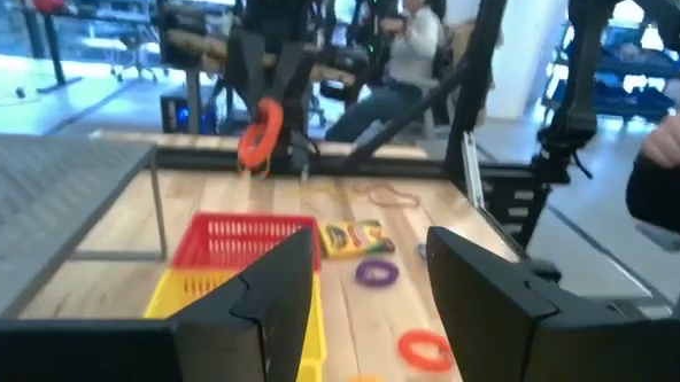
Input: Fingers closer to the yellow basket seen at [184, 285] or the red basket seen at [228, 240]?
Output: the yellow basket
